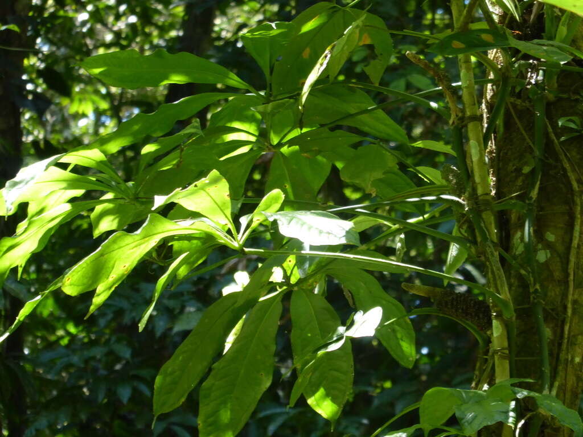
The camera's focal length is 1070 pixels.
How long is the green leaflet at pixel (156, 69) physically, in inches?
7.4 inches.
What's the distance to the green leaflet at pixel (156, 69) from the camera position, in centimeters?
120.2 centimeters.
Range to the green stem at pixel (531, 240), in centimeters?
109.7 centimeters.
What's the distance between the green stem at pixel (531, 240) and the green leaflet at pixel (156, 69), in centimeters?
45.1 centimeters.
